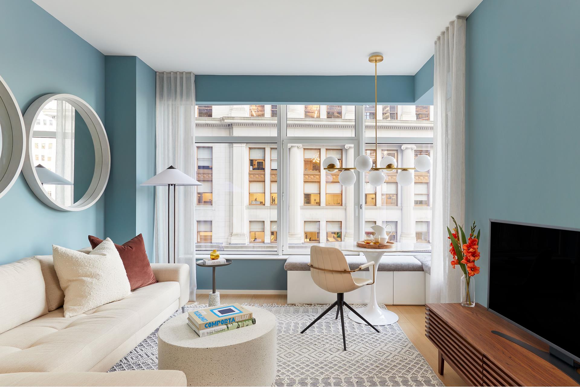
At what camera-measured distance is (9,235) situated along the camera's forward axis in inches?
95.9

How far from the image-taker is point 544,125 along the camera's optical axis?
190 centimetres

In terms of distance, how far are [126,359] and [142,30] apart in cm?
278

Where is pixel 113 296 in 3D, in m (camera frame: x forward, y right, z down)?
(2.54, -1.32, 0.77)

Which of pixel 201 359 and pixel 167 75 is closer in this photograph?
pixel 201 359

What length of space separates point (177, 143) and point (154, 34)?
1.31 m

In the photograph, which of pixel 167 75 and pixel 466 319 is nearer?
pixel 466 319

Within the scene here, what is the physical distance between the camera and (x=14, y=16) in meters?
2.46

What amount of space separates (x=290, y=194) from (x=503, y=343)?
306cm

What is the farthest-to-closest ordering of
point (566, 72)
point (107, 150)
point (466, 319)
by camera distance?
point (107, 150), point (466, 319), point (566, 72)

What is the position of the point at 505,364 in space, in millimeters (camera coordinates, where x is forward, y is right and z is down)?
(1539, 977, 773)

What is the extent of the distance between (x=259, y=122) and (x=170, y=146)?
118 cm

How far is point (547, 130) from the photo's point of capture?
188 cm

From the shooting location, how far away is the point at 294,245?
4523 mm

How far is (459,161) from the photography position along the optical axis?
2.75 metres

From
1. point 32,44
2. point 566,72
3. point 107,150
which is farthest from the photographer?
point 107,150

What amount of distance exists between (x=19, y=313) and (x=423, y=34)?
379 centimetres

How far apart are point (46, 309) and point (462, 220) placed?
125 inches

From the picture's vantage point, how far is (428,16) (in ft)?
9.25

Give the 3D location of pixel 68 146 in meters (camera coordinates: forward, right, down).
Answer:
(3.07, -2.00, -0.42)

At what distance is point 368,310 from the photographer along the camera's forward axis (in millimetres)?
3467

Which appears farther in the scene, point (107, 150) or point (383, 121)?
point (383, 121)

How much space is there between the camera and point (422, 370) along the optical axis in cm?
242
